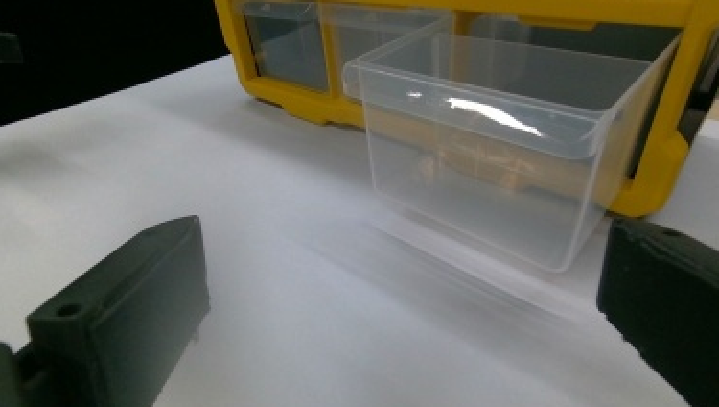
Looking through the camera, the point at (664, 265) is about 3.0 inches away.
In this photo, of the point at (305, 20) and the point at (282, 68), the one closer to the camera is the point at (305, 20).
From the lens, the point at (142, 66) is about 28.6 inches away.
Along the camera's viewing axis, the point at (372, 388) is 6.9 inches out.
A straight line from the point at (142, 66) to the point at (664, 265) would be 32.3 inches long.
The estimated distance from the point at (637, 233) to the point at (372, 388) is 5.0 inches.
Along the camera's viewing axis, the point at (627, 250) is 3.3 inches out.
